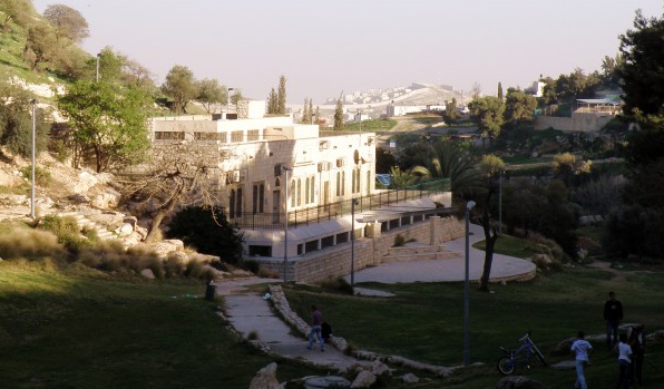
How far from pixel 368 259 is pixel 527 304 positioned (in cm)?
1497

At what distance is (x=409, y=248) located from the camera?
6113cm

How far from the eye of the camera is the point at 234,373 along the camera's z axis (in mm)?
25404

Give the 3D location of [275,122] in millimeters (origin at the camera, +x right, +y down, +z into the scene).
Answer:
(-3294, -4240, 65309)

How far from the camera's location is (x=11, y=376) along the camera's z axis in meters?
24.0

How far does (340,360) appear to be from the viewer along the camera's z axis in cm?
2725

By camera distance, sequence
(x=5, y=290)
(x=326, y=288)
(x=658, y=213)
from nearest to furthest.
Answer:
(x=5, y=290), (x=326, y=288), (x=658, y=213)

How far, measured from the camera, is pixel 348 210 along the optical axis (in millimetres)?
59532

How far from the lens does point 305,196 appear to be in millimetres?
58717

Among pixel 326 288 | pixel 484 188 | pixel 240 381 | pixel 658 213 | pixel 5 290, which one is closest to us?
pixel 240 381

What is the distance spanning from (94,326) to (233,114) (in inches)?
1585

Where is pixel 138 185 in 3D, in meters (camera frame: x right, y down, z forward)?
(-8.42, -0.39, 48.59)

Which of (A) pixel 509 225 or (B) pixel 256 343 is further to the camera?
(A) pixel 509 225

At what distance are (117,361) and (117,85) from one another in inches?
2091

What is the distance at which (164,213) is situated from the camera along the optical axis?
1817 inches

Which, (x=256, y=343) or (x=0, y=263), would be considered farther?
(x=0, y=263)

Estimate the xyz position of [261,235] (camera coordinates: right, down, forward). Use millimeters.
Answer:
(-3191, 1859, 50309)

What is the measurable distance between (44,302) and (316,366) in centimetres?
853

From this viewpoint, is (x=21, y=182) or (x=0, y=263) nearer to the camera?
(x=0, y=263)

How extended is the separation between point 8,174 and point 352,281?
1520 centimetres

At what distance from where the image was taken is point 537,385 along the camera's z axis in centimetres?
1891

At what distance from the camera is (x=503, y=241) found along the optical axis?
229 ft

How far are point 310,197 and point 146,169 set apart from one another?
398 inches
